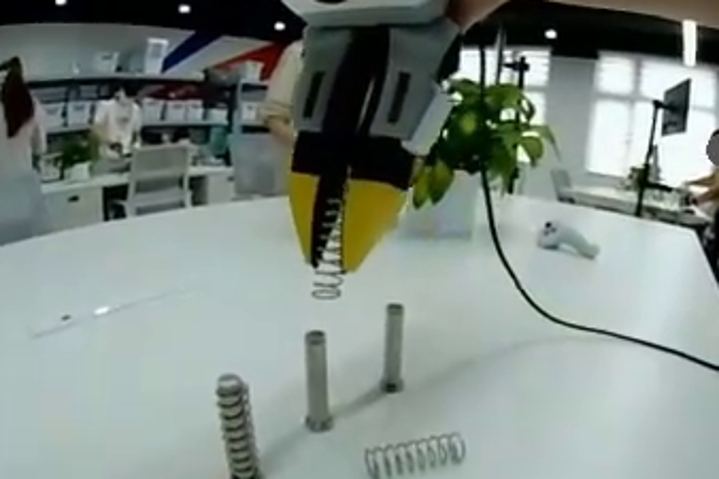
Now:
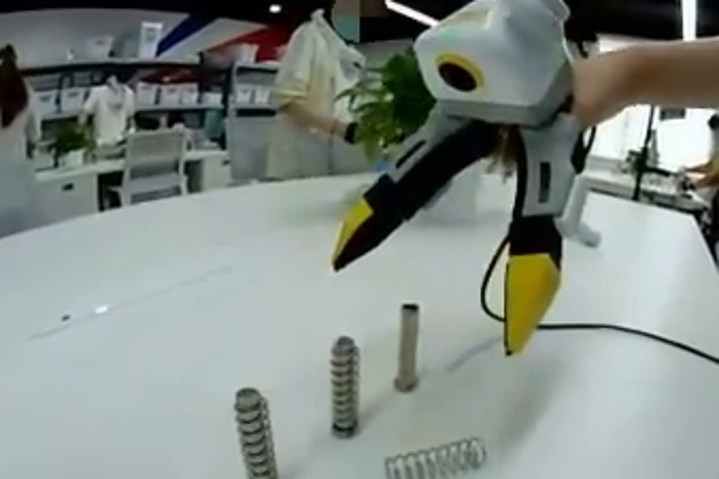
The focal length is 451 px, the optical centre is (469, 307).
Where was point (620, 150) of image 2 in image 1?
[622, 167]
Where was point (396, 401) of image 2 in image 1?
[379, 399]
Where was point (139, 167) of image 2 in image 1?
[144, 180]
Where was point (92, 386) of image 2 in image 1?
[85, 380]
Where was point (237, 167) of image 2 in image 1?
[241, 183]
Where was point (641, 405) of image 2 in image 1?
[629, 406]
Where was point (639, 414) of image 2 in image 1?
[626, 414]
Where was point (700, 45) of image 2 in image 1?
moved
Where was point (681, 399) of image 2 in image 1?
[671, 401]
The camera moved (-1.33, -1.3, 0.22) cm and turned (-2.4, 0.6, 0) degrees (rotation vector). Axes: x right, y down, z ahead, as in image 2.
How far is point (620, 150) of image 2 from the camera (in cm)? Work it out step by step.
Match in image 1: (622, 167)
Lens distortion: too large to triangulate
Depth by eye ~ 450.8 cm
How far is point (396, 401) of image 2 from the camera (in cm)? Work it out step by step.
Match in image 1: (379, 399)
Lens distortion: small
With the camera's turn undone = (379, 399) rotated by (2.4, -0.6, 0) degrees = (375, 380)
Parallax in x = 375 - 396 = -21 px
Pixels from centre = 375 - 469 = -94 px
Depth = (focal length * move right - pixels from centre * move ahead) / parallax = (451 * (-1.33) - (-94) * 0.22) / (-21) = (-599.83 - (-20.68)) / (-21) = -579.15 / (-21) = 27.6 cm
